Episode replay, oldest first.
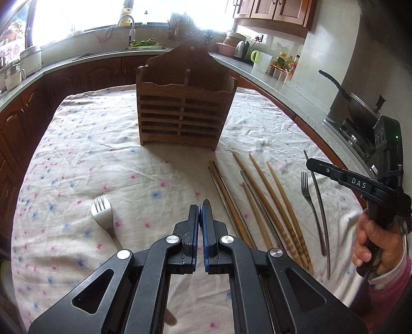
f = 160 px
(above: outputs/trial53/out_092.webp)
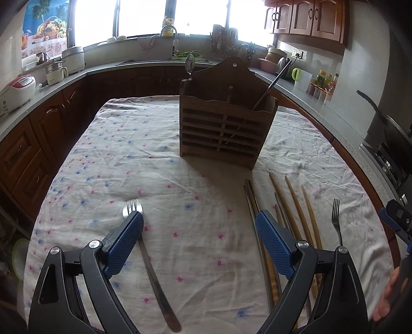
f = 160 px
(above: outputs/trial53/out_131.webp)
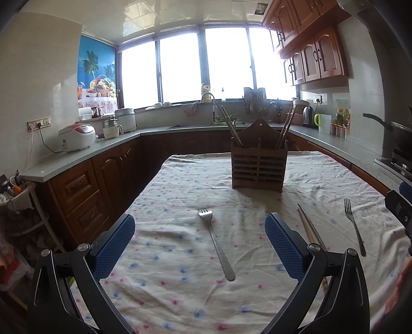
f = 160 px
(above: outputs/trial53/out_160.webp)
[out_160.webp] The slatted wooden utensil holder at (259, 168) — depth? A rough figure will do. 0.38 m
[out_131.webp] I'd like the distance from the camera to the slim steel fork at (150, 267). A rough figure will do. 0.15 m
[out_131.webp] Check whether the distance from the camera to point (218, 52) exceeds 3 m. No
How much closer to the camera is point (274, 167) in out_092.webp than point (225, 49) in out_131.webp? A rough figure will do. 0.90 m
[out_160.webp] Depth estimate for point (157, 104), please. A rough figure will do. 1.97 m
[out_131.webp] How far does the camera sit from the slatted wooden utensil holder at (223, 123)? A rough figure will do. 0.23 m
